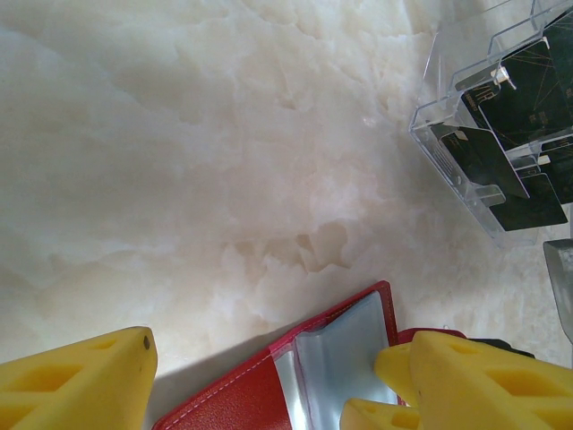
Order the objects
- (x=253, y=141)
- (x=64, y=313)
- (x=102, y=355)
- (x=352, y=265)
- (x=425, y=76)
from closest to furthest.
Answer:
(x=102, y=355)
(x=64, y=313)
(x=253, y=141)
(x=352, y=265)
(x=425, y=76)

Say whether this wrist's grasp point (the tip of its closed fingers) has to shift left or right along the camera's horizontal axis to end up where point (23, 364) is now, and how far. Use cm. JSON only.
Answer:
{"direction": "left", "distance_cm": 5.2}

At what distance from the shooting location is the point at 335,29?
8.00 inches

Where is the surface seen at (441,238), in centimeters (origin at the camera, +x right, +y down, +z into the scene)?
(12.9, 1.7, 28.0)

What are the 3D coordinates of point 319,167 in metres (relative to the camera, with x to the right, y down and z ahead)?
(0.021, -0.028, 0.191)

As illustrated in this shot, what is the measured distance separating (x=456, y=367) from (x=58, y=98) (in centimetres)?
13.6

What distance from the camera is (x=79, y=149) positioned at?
117mm

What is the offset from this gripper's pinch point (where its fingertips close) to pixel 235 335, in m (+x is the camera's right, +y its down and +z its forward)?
(-0.020, 0.017, 0.061)

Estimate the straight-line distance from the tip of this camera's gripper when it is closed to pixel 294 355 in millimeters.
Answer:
82

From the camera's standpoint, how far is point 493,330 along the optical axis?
13.69 inches

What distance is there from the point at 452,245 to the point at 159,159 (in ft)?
0.82

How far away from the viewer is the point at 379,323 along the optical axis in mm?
206

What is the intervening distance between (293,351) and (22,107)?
0.473 feet

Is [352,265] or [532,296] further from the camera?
[532,296]

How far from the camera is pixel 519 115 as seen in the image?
25.6 cm

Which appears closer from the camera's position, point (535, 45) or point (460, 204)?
point (535, 45)

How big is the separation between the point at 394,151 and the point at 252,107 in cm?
11.8

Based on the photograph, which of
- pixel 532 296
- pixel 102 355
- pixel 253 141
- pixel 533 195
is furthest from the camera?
pixel 532 296

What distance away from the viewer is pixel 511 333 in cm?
38.0

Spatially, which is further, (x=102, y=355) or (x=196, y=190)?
(x=196, y=190)

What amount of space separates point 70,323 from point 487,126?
0.28 meters

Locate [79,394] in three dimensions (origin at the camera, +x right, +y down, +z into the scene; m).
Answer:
(-0.035, 0.031, 0.061)

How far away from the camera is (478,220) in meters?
0.33

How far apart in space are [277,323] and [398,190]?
0.13 meters

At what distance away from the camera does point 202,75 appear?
14.7 cm

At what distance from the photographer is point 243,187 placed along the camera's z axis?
0.16m

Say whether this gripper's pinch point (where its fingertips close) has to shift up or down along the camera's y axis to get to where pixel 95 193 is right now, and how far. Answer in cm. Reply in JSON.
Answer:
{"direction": "up", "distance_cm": 4.3}
